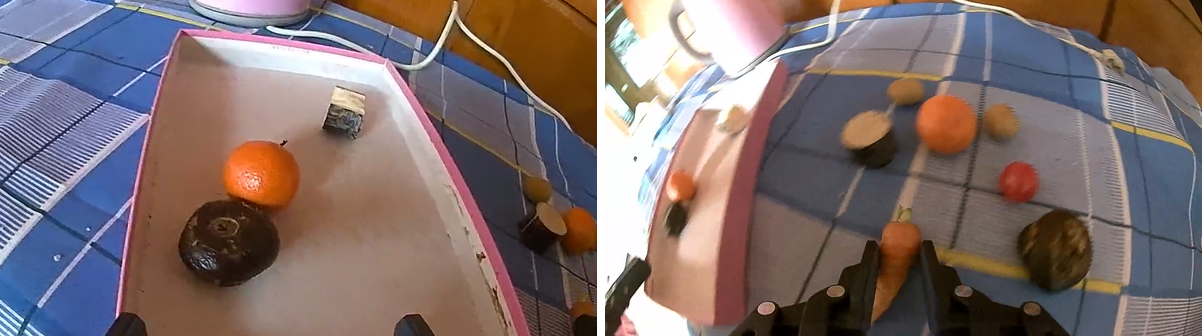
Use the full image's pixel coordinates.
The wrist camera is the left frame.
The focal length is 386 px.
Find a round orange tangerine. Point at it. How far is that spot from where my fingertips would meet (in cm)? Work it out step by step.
Where the fingertips would meet: pixel (267, 312), depth ≈ 13.1 cm
Round orange tangerine: pixel (260, 174), depth ≈ 18.3 cm
Ahead = object depth − fingertip depth = 18.3 − 13.1 = 5.2 cm
Right of the fingertips ≈ -0.3 cm
Down from the fingertips ≈ -5.3 cm
Straight-line distance = √(ahead² + right² + down²) = √(5.2² + (-0.3)² + (-5.3)²) = 7.4 cm
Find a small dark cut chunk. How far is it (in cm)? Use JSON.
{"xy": [343, 114], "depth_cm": 24.7}
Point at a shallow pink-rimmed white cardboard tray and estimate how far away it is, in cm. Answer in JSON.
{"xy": [454, 179], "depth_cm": 22.3}
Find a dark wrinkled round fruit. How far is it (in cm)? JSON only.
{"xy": [227, 244], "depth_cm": 16.4}
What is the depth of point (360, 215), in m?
0.221
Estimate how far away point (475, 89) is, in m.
0.402
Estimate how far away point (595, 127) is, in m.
0.434
